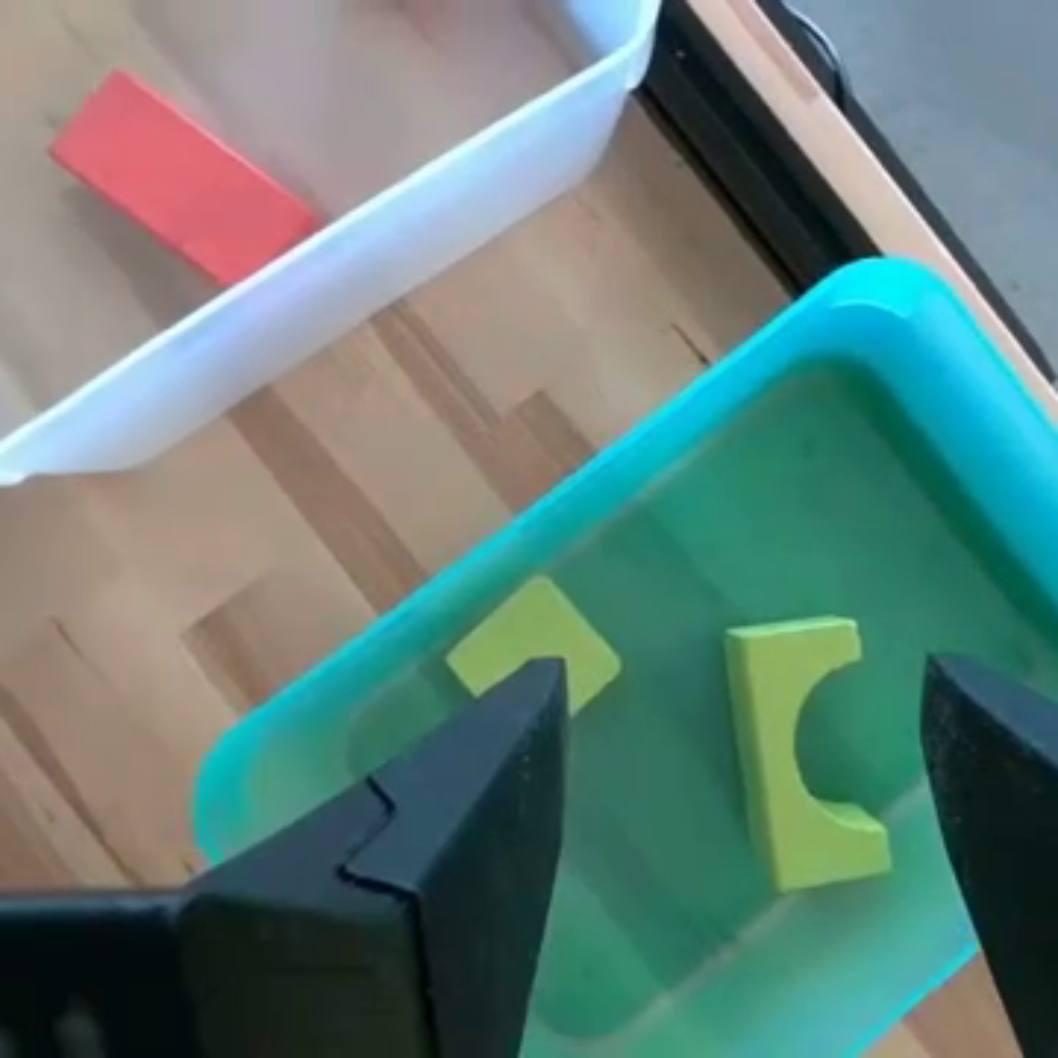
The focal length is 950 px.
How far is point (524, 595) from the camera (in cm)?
22.1
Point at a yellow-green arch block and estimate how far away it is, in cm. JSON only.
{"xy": [818, 839], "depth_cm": 22.9}
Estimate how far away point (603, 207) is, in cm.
26.6
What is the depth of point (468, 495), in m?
0.26
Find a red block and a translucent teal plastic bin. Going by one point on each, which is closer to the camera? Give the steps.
Red block: pixel (133, 148), depth ≈ 23.4 cm
Translucent teal plastic bin: pixel (853, 483), depth ≈ 26.2 cm
Depths: 23.4 < 26.2
Closer: red block
